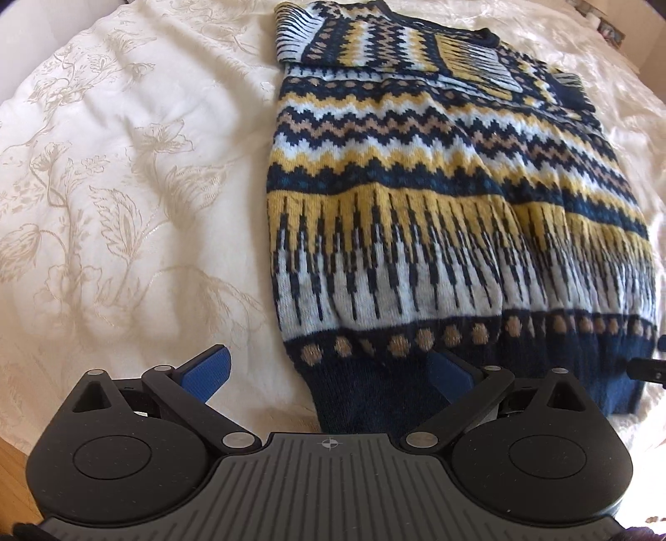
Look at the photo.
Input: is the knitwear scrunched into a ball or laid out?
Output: It's laid out mostly flat.
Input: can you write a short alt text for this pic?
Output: A navy, yellow and white patterned sweater lies on a cream bedspread in front of a dark gripper.
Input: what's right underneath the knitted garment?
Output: a cream floral bedspread
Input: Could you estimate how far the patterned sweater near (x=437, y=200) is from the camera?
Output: 19.5 cm.
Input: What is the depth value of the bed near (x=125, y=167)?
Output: 20.8 cm.
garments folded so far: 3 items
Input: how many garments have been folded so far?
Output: 3 items
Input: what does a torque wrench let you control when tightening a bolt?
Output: how much torque is applied
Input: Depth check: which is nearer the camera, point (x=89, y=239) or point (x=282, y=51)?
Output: Point (x=89, y=239).
